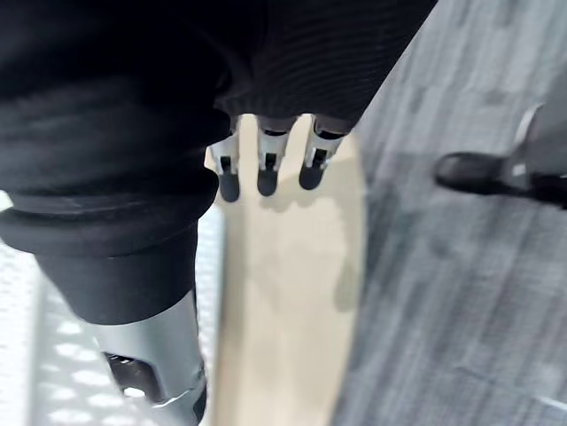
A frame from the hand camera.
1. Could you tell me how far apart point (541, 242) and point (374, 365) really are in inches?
15.2
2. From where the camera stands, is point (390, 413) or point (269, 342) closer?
point (269, 342)
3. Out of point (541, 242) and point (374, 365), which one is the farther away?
point (374, 365)
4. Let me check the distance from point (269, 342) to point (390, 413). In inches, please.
21.1
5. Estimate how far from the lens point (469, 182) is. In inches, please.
19.3
